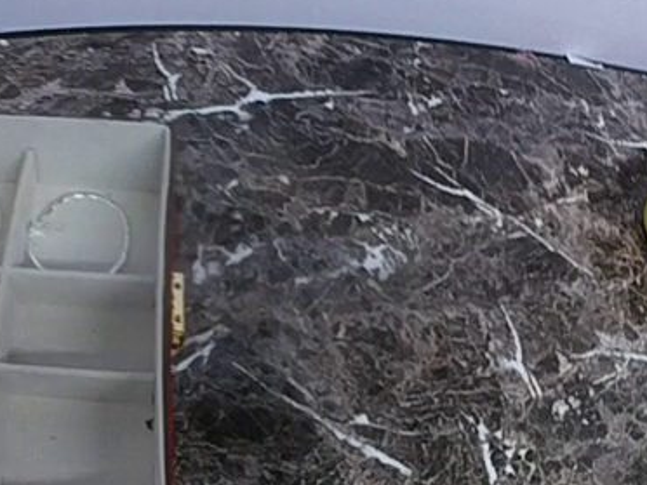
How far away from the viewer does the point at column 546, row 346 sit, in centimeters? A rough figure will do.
40 cm
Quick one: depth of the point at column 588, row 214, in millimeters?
494 mm
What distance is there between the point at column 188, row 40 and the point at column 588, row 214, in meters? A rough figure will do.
0.38 m
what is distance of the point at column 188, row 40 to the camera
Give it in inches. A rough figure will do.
19 in
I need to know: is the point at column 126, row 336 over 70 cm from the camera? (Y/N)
N
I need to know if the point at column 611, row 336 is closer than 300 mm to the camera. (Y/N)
N
